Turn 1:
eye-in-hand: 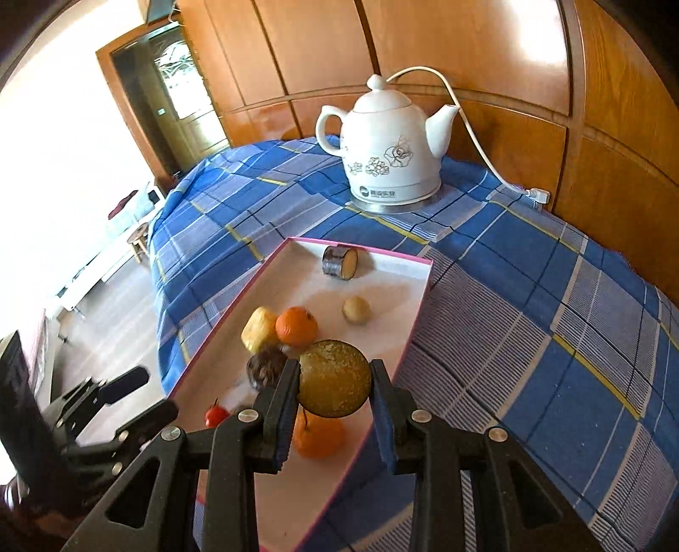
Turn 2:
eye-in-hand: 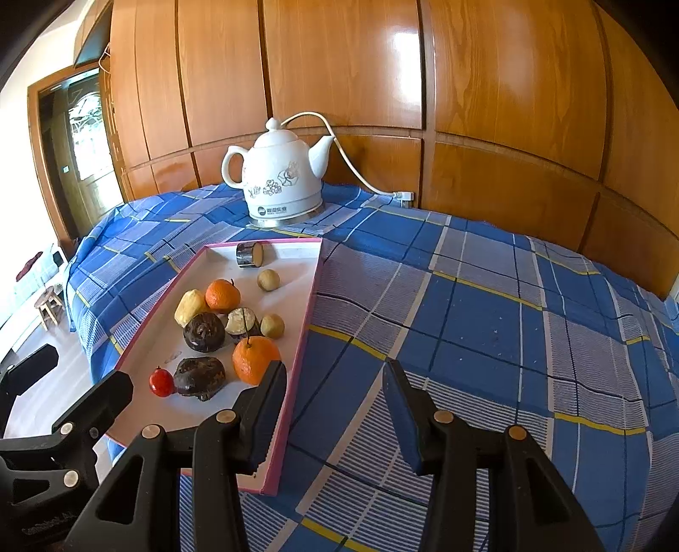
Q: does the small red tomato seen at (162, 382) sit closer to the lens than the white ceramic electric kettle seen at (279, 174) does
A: Yep.
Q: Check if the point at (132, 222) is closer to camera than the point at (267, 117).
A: Nope.
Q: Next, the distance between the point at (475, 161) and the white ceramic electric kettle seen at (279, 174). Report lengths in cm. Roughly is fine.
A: Around 37 cm.
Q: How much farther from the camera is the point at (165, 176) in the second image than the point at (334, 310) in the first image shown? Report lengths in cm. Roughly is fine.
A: 59 cm.
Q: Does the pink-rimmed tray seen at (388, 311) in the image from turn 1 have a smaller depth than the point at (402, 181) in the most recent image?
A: Yep.
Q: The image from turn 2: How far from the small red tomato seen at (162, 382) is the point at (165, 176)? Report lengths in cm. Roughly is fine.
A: Around 106 cm.
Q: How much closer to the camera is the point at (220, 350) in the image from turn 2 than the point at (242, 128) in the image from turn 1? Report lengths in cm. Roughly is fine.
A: 78 cm.
